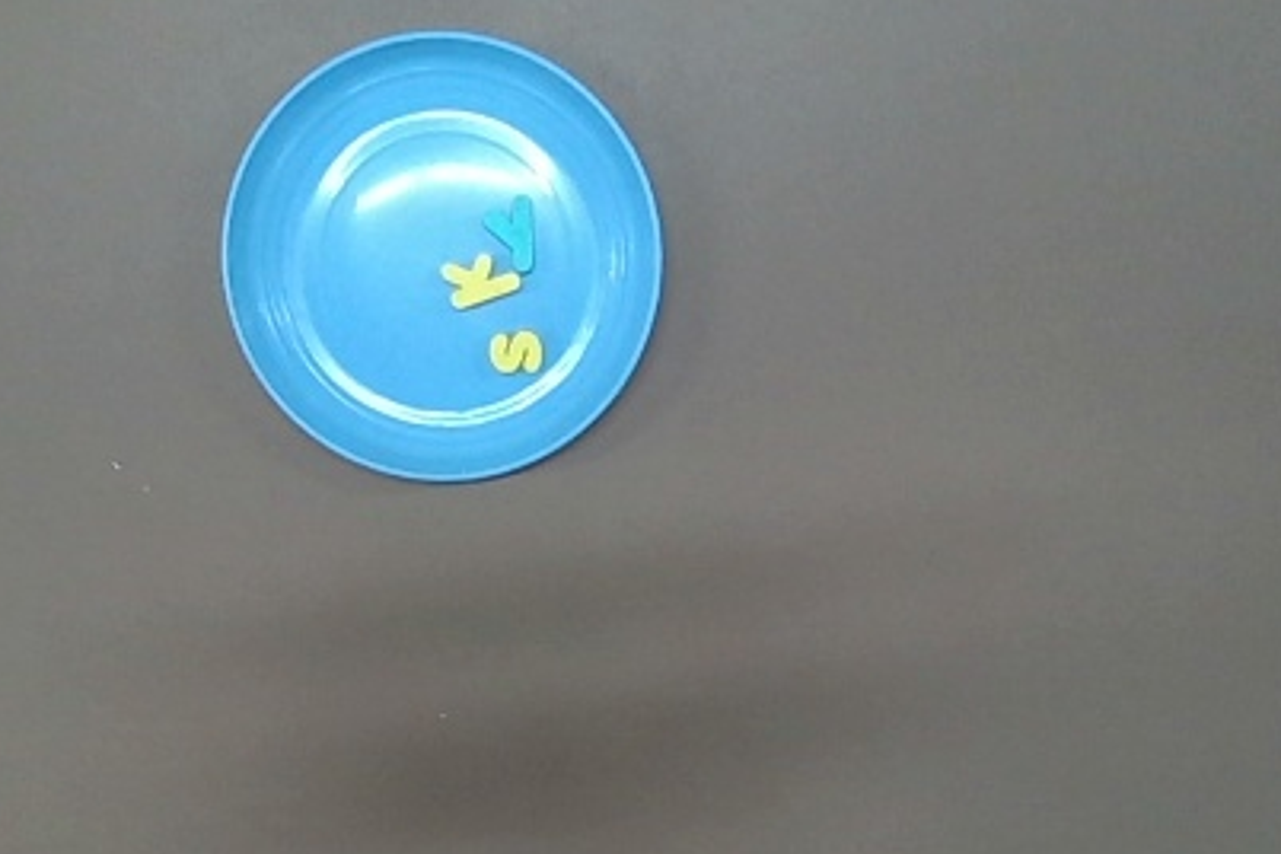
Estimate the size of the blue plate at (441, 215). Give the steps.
Physical size ≈ 19.7 cm
Edge pixels: (442, 33), (442, 479)
Size in the image = 479 − 33 = 446 px
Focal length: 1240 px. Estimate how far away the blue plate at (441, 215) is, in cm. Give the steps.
Distance = focal length × physical size ÷ size in the image = 1240 × 19.7 ÷ 446 = 54.8 cm
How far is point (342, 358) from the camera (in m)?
0.58
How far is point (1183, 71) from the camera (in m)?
0.55
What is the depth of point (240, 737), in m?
0.63
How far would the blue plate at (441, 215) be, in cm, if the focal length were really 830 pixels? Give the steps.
Distance = focal length × physical size ÷ size in the image = 830 × 19.7 ÷ 446 = 36.7 cm
